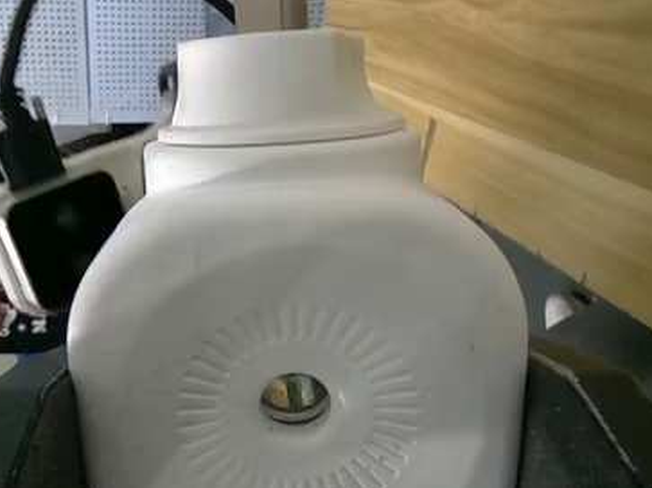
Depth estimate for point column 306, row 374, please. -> The distance between the lens and point column 306, row 374 is 8.9 centimetres.
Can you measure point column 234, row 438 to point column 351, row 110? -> Taking depth into account, point column 234, row 438 and point column 351, row 110 are 4.4 centimetres apart.
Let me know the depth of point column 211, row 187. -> Seen from the camera, point column 211, row 187 lies at a depth of 8.3 centimetres.
